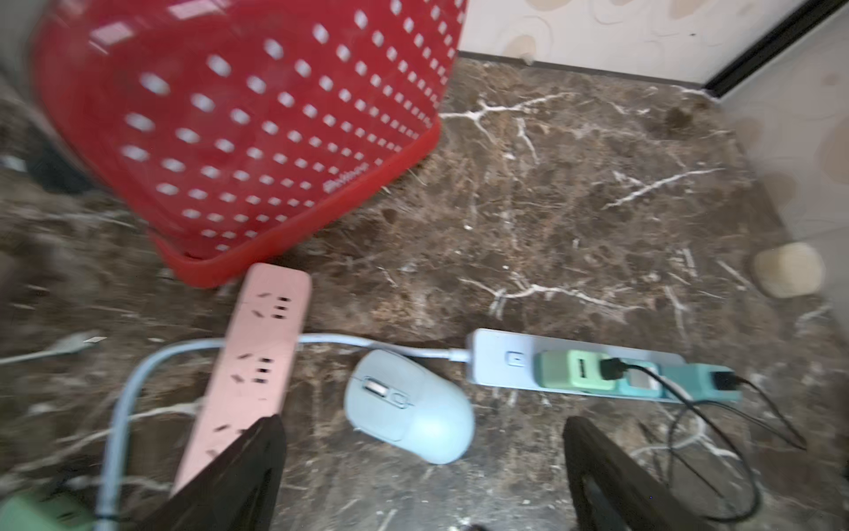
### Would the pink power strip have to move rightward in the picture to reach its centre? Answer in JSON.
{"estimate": "yes"}

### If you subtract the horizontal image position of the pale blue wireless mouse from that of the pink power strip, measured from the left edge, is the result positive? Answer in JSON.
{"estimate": "no"}

